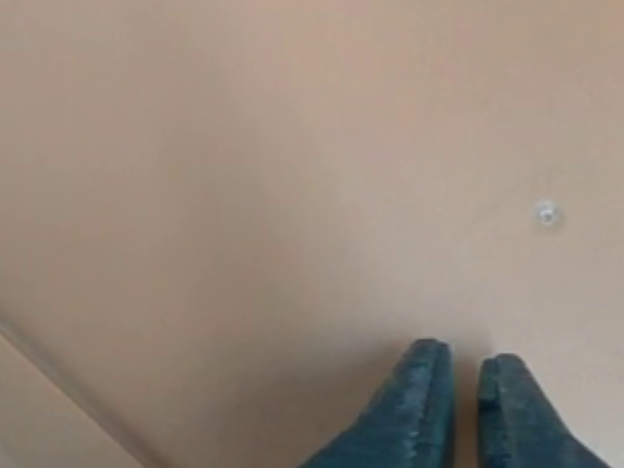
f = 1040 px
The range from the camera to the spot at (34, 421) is 14.7 cm.
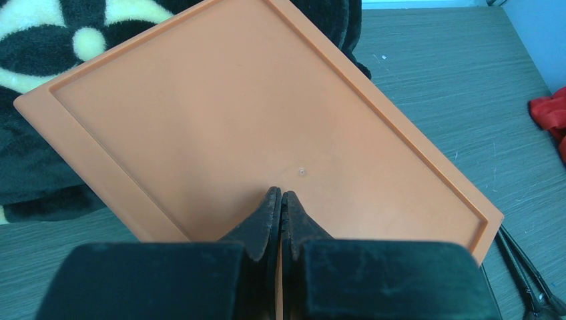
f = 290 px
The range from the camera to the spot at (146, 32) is 16.1 cm.
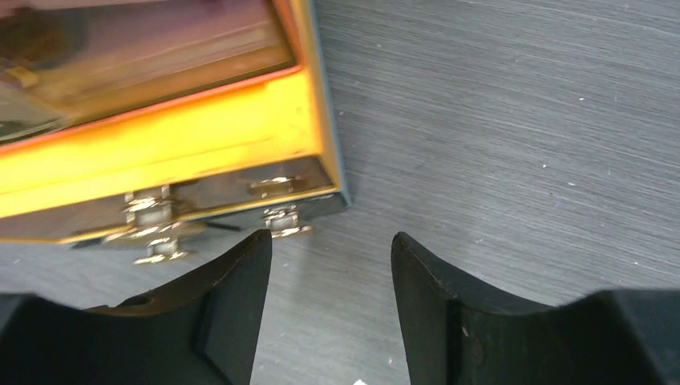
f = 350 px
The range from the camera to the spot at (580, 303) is 4.0 cm.
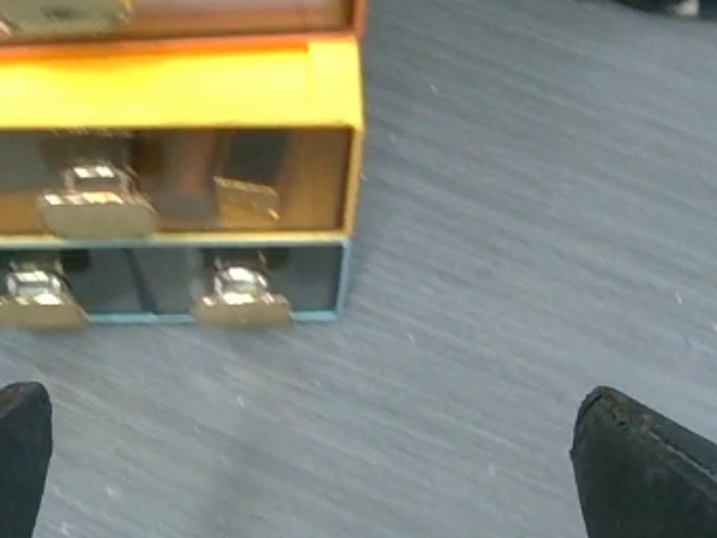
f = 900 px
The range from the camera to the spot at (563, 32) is 47.3 cm.
